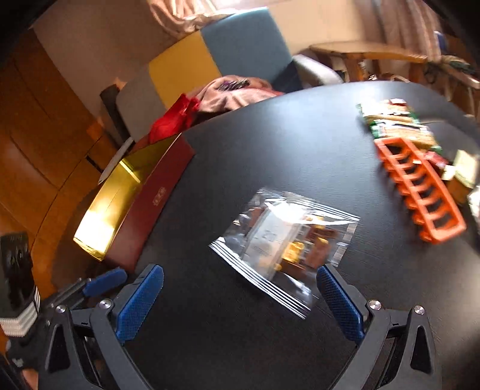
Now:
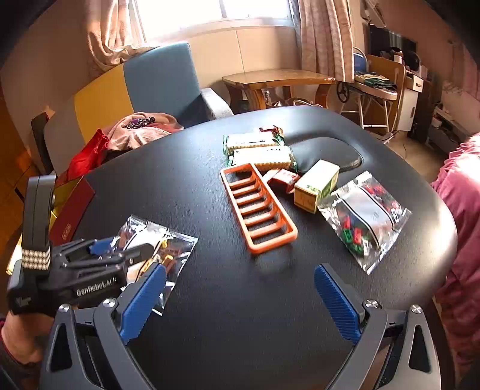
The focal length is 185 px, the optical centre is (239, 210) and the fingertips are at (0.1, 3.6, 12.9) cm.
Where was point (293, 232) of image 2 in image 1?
[461, 223]
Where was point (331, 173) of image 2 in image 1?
[472, 167]
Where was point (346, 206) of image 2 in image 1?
out of view
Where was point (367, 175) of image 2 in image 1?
out of view
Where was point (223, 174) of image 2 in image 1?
[380, 145]
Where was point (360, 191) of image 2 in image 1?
out of view
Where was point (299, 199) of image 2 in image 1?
[453, 189]
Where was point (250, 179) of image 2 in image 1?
[402, 156]
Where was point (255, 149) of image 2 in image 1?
[396, 122]
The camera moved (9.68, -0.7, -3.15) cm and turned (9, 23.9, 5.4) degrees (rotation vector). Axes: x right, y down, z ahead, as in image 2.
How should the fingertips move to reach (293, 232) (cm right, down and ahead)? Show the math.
Same point in image 1: (461, 223)
Lens distortion: too large to triangulate
Estimated depth ≈ 16.8 cm
Right of the camera ≈ 5.1 cm
Down from the camera ≈ 2.1 cm
Offset = (right, down, depth) - fingertips = (5.1, 2.1, 16.8) - (0.1, 3.6, 12.9) = (5.0, -1.5, 3.9) cm
Between the fingers? no
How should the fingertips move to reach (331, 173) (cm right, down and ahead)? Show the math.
Same point in image 1: (472, 167)
Lens distortion: too large to triangulate
Estimated depth ≈ 20.9 cm
Right of the camera ≈ 11.7 cm
Down from the camera ≈ -4.7 cm
Offset = (right, down, depth) - fingertips = (11.7, -4.7, 20.9) - (0.1, 3.6, 12.9) = (11.6, -8.3, 8.0) cm
Between the fingers? no
